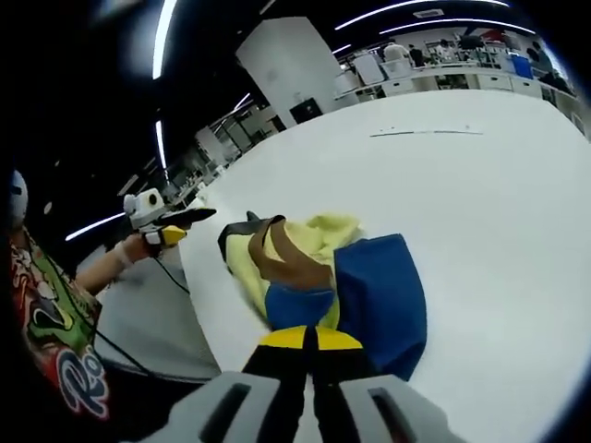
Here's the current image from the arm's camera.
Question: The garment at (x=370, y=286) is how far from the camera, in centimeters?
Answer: About 13.5 cm.

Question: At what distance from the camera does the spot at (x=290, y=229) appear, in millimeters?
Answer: About 189 mm.

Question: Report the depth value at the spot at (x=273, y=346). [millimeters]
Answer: About 84 mm.

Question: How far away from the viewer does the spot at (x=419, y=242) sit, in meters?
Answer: About 0.174 m.

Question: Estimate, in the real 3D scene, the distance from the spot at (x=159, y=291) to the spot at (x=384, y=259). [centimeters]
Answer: About 43.1 cm.

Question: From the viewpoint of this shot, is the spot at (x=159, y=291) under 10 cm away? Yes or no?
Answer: No.

